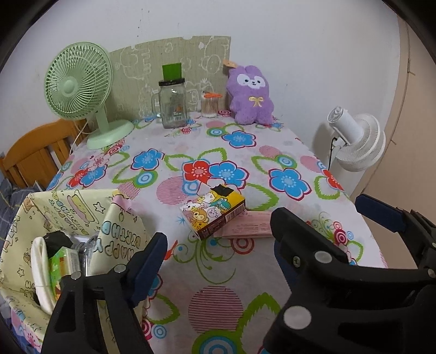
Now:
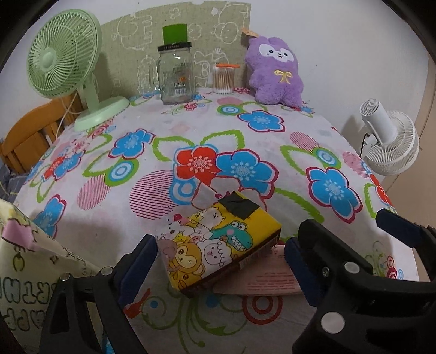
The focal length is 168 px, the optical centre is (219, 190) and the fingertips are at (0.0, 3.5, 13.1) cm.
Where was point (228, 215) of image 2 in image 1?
[218, 195]
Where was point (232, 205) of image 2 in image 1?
[219, 191]
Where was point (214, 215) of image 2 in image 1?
[210, 196]
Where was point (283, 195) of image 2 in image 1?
[252, 186]
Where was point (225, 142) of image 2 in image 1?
[214, 157]
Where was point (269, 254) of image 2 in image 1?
[241, 214]
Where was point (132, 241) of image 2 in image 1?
[163, 218]
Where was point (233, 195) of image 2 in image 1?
[219, 186]
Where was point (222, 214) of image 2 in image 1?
[214, 195]
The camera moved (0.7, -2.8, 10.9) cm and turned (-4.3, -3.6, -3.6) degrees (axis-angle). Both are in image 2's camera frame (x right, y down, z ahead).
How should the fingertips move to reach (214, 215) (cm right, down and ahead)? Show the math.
Match in image 1: (210, 196)
Lens distortion: small
Without the rotation = (210, 196) rotated by (4.3, 3.6, 3.6) degrees = (221, 183)
Parallax in y = 183 - 215 = -32 px
Pixels from centre = 183 - 190 = -7 px
Depth = (focal length * move down - pixels from centre * move ahead) / parallax = (168 * (-2.8) - (-7) * 10.9) / (-32) = (-470.4 - (-76.3)) / (-32) = -394.1 / (-32) = 12.3 cm
Right of the camera = (x - centre x) * depth / focal length = (214 - 219) * 12.3 / 168 = -0.4 cm
Down from the camera = (y - centre y) * depth / focal length = (215 - 190) * 12.3 / 168 = 1.8 cm
Offset = (right, down, depth) - fingertips = (-0.4, 1.8, 12.3) - (0.0, 3.5, 13.1) = (-0.4, -1.7, -0.8) cm
Is that point where the fingertips would close? maybe
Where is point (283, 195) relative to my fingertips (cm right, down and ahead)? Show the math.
Match in image 1: (252, 186)
Lens distortion: too large to triangulate
Depth ≈ 15.9 cm
Right of the camera ≈ 6.4 cm
Down from the camera ≈ 0.5 cm
Offset = (right, down, depth) - fingertips = (6.4, 0.5, 15.9) - (0.0, 3.5, 13.1) = (6.4, -3.0, 2.8) cm
Is that point where the fingertips would close? no
